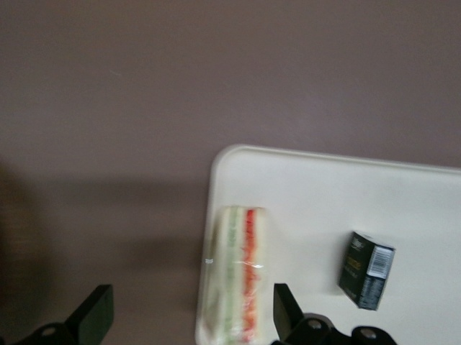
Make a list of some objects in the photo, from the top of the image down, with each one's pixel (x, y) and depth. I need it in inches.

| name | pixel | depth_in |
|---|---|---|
| white tray | [312, 202] | 13.5 |
| small black box | [365, 271] | 12.1 |
| wrapped sandwich | [233, 313] | 10.5 |

